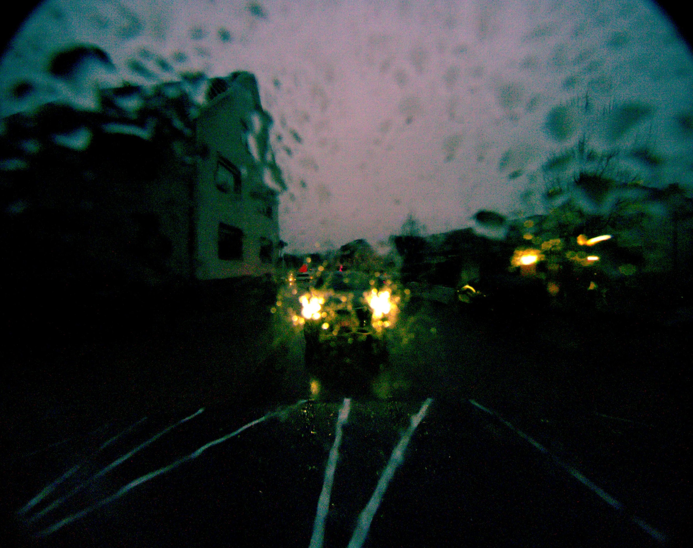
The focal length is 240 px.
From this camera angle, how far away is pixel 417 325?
7.76 meters

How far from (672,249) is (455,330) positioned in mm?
23450

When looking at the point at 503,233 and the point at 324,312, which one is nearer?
the point at 324,312

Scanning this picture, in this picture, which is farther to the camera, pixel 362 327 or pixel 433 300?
pixel 433 300

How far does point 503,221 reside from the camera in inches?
1859

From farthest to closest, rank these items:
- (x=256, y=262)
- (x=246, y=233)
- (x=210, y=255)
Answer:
(x=256, y=262) → (x=246, y=233) → (x=210, y=255)

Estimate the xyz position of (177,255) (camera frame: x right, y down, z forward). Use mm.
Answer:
(-5868, -724, 8359)

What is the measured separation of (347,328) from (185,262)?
22.3 feet

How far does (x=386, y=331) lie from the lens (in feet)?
16.9

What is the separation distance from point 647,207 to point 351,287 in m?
26.2

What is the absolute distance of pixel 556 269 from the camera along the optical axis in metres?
14.0

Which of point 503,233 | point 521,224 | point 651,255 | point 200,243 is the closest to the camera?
point 200,243

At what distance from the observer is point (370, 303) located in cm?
496

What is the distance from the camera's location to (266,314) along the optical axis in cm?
1002

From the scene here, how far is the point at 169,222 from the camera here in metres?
8.36

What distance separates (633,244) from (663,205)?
10.4 ft

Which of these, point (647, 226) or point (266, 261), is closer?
point (266, 261)

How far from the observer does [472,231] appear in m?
47.5

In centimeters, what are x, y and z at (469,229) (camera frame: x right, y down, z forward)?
(2427, -940, 4847)

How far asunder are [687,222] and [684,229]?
91 centimetres

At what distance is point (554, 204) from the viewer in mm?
7126

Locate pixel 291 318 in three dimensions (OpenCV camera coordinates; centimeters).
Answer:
(-219, 161, 938)

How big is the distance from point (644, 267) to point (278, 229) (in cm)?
2818
